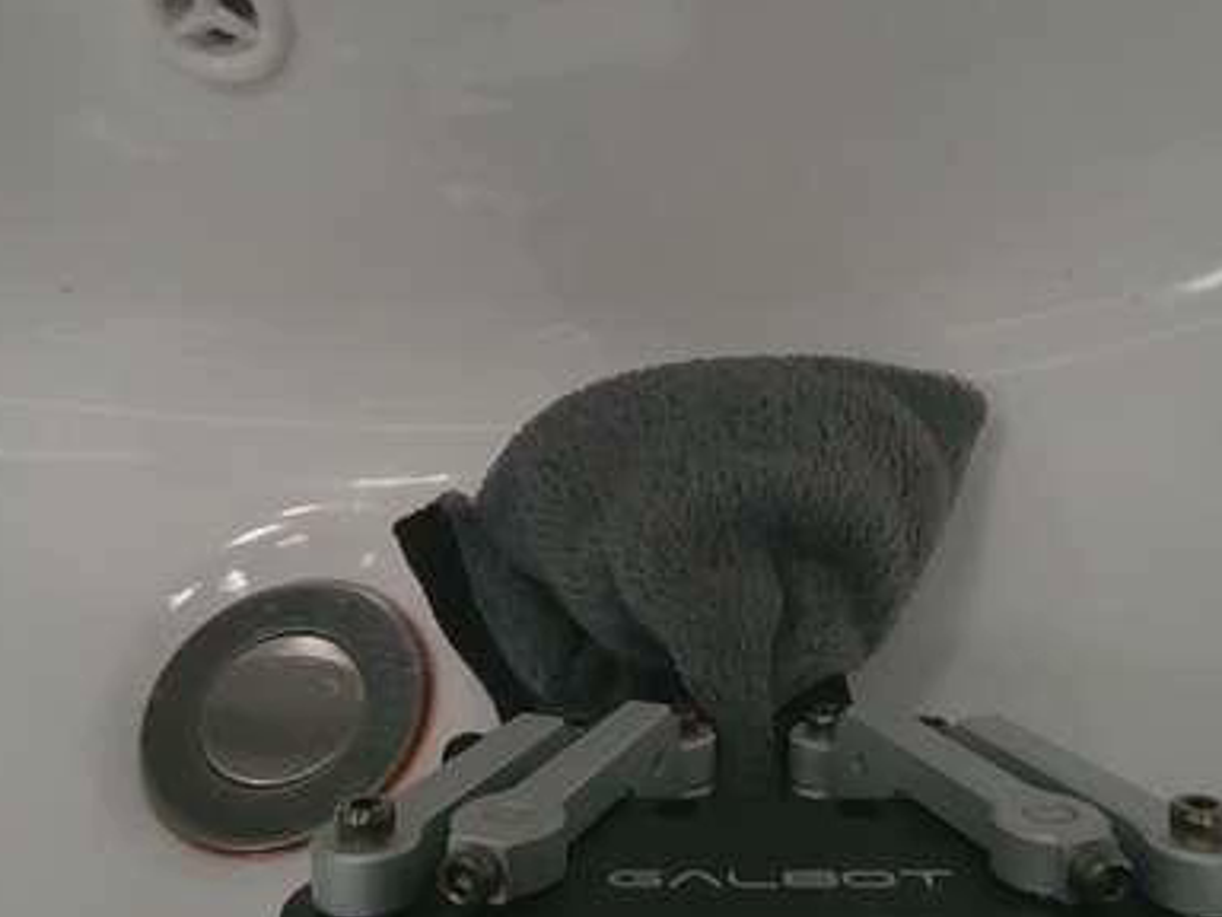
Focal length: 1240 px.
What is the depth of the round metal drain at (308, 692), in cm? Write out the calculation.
Actual size ≈ 6.0 cm
Endpoints: (154, 800), (408, 624)
Size in pixels = sqrt((408 - 154)^2 + (800 - 624)^2) = 309 px
Distance = focal length * actual size / size in pixels = 1240 * 6.0 / 309 = 24.1 cm
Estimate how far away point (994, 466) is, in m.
0.232
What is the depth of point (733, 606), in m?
0.169
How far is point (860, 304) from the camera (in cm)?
23.5
